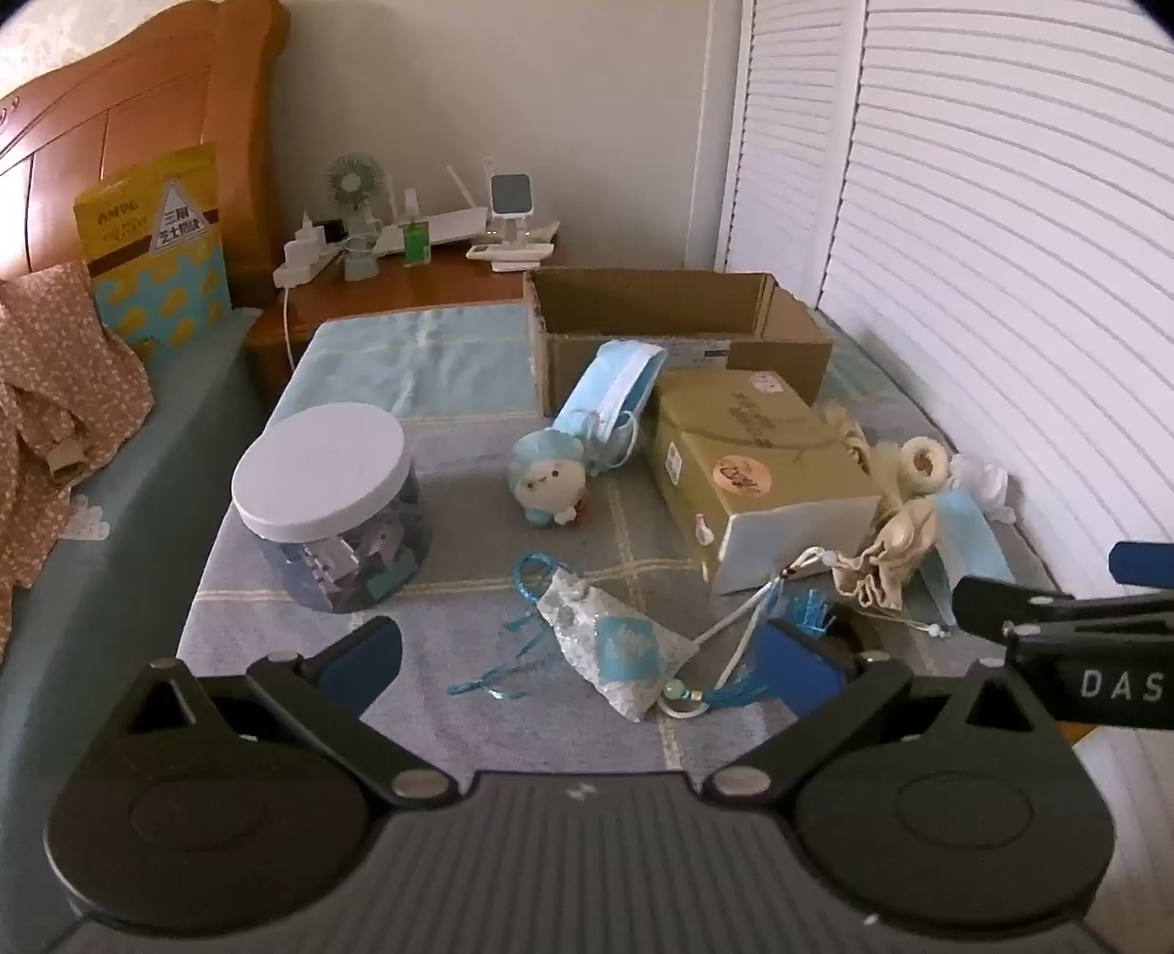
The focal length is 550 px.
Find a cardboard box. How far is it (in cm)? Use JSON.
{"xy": [756, 481], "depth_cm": 26.0}
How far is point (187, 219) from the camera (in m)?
0.60
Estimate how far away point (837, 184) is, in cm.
52.4
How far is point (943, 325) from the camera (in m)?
0.41
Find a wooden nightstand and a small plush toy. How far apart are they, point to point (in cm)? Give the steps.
Wooden nightstand: pixel (450, 279), depth ≈ 76.6 cm
Small plush toy: pixel (544, 472), depth ≈ 30.1 cm
Gap in the image plane ≈ 35.7 cm
Depth gap = 76.6 - 30.1 = 46.5 cm
Total distance = √(gap in the image plane² + depth gap²) = √(35.7² + 46.5²) = 58.6 cm
